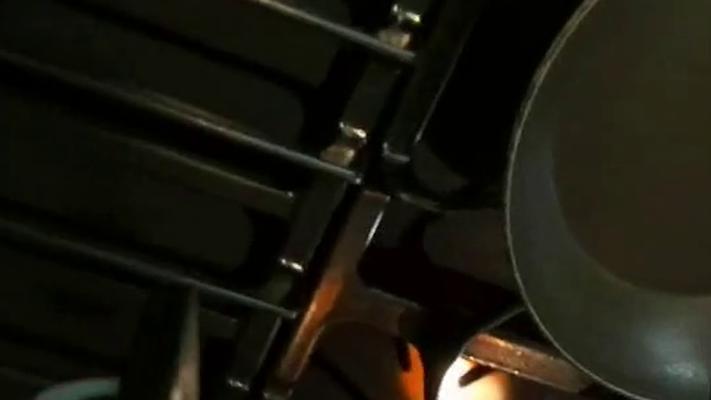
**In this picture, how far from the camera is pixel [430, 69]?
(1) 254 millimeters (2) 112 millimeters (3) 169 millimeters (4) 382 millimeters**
4

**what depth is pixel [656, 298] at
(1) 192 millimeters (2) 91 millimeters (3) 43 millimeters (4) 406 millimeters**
4

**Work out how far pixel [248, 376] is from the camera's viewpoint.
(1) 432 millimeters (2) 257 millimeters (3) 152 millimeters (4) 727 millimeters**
1

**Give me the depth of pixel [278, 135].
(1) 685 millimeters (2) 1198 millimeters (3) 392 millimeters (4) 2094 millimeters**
3

